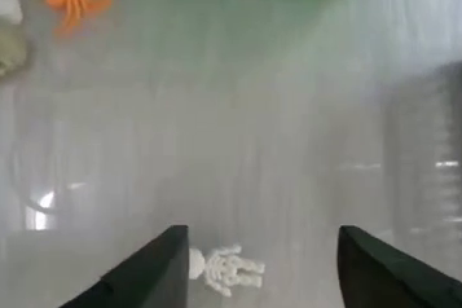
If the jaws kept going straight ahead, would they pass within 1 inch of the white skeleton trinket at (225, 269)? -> No.
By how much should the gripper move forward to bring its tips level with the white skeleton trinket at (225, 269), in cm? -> Roughly 4 centimeters.
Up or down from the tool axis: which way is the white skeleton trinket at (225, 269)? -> Down.
